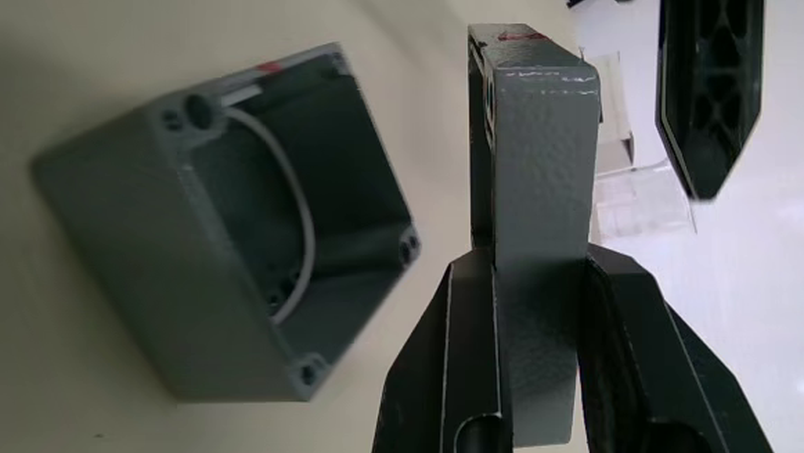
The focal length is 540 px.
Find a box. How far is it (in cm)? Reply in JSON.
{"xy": [235, 255], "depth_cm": 11.2}
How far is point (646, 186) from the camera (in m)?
0.580
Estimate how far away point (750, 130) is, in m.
0.155
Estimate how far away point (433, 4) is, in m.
0.333
